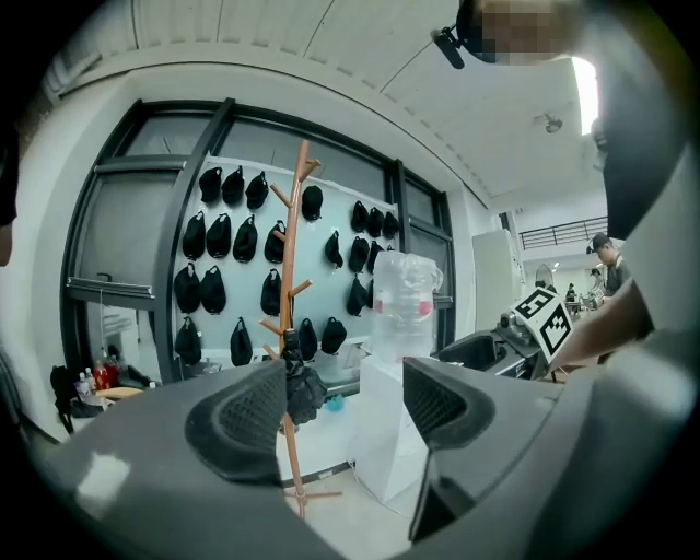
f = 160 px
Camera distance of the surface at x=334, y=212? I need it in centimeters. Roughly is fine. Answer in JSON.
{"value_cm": 121}
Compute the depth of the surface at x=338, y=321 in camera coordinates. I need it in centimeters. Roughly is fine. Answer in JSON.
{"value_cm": 111}
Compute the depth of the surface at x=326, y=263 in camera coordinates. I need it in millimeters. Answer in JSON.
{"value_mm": 1151}
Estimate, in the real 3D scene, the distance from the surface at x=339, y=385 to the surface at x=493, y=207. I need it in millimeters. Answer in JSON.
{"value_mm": 3815}
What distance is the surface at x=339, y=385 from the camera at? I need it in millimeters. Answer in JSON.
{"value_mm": 1155}
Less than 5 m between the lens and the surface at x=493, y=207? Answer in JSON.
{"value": true}
